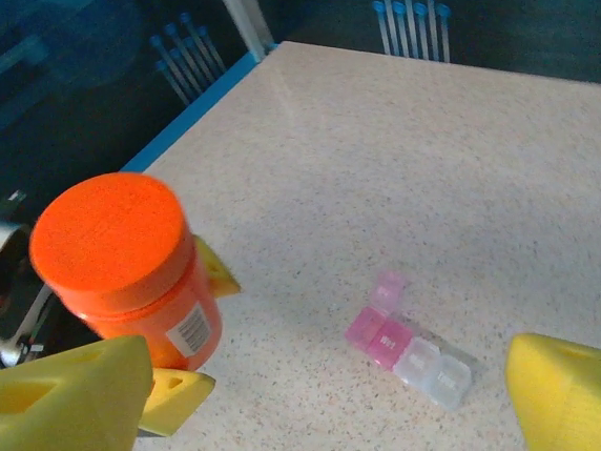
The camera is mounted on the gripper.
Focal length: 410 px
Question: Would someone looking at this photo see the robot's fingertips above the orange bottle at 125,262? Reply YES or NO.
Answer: NO

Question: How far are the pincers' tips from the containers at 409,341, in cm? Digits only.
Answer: 30.4

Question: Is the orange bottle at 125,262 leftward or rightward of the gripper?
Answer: left

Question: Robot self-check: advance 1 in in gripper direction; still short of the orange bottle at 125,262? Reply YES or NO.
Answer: YES

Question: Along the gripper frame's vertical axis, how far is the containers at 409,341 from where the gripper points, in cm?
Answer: down: 20.5

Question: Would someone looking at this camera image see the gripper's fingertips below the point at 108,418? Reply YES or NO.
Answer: NO

